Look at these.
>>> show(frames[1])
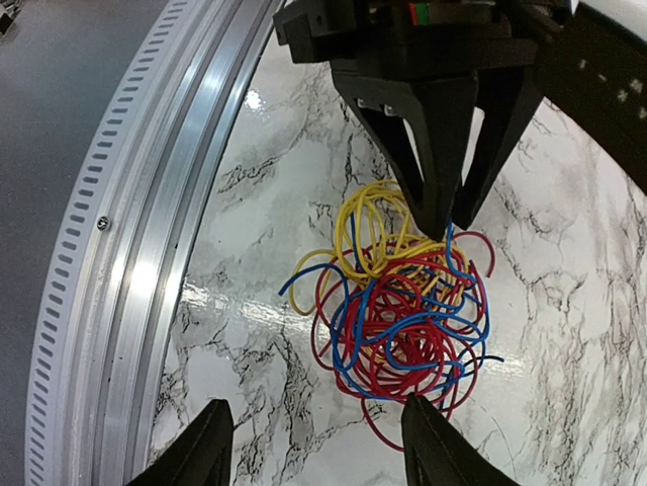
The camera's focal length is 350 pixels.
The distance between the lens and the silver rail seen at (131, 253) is 21.5 centimeters.
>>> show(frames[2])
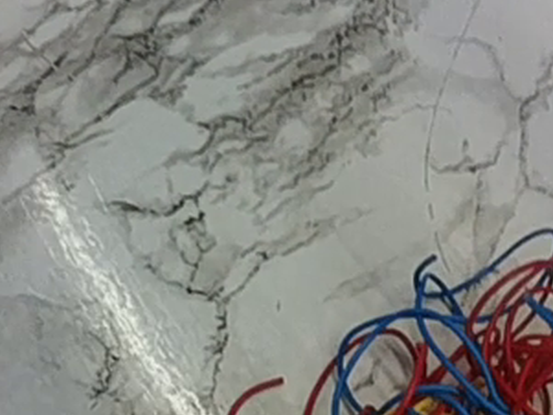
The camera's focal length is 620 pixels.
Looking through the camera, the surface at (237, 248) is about 19.0 centimeters away.
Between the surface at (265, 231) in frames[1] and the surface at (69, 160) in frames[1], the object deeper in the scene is the surface at (69, 160) in frames[1].
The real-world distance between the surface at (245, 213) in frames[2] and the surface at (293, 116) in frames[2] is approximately 4.0 centimeters.
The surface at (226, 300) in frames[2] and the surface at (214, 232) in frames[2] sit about 2.2 centimeters from each other.
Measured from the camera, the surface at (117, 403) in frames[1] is 19.1 centimeters away.
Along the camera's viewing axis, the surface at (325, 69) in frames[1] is 23.2 centimeters out.
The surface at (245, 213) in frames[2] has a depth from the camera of 19.5 centimeters.
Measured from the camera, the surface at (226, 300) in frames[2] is 18.3 centimeters away.
